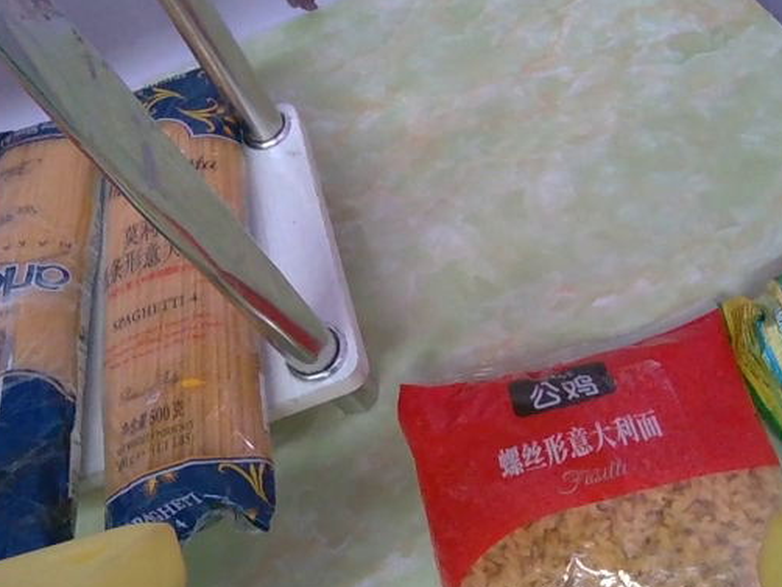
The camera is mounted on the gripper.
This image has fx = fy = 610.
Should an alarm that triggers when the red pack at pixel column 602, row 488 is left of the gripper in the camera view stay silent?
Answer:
yes
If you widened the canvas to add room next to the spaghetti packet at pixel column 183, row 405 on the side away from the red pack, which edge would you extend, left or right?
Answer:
left
